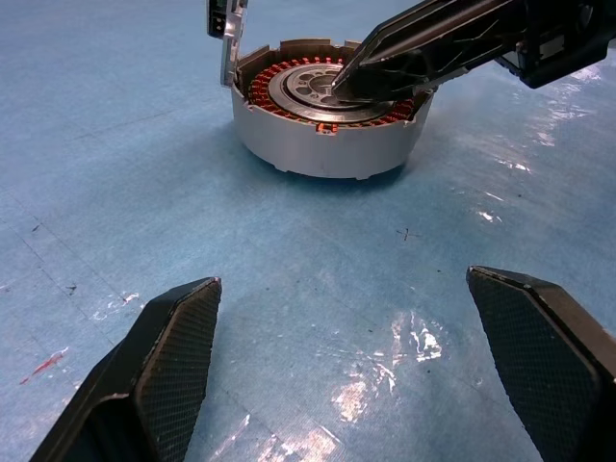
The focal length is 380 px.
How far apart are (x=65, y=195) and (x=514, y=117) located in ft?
0.787

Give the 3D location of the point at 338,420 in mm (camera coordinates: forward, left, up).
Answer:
(100, -8, -49)

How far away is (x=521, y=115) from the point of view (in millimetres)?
232

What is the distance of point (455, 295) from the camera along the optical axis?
5.21 inches

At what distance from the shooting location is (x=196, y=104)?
192 mm

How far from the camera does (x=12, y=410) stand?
92mm

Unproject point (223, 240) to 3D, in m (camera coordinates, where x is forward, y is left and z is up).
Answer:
(0.136, 0.031, -0.002)

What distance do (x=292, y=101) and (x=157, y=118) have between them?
7.0 cm

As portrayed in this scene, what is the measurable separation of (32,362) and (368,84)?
14.6cm

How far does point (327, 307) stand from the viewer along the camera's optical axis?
123 millimetres

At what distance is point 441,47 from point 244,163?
89mm

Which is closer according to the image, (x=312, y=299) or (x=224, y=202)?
(x=312, y=299)

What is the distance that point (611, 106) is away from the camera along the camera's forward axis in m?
0.261

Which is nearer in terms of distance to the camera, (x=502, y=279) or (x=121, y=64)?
(x=502, y=279)

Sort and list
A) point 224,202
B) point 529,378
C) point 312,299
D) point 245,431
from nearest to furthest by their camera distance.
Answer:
1. point 529,378
2. point 245,431
3. point 312,299
4. point 224,202

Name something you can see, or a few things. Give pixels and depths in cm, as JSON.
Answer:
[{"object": "housing", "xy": [327, 115], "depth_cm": 15.1}]

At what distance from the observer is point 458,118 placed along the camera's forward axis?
0.218 metres

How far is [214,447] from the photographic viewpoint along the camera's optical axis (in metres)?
0.092
